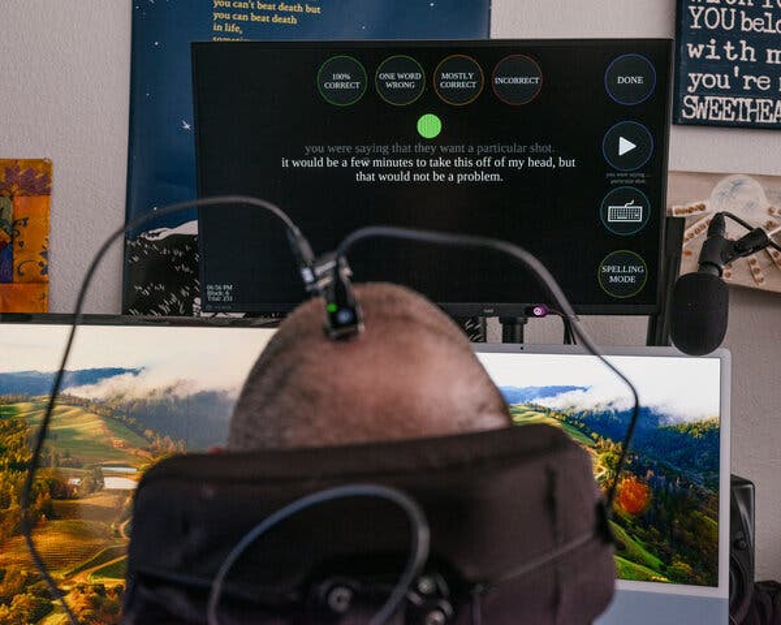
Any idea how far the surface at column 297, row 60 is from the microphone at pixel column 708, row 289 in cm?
59 centimeters

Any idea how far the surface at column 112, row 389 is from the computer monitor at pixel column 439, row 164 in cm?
51 centimeters

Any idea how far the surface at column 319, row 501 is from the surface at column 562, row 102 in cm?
84 centimeters

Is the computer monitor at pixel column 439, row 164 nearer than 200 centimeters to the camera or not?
Yes

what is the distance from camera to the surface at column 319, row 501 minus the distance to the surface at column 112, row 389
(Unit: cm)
-72 centimeters

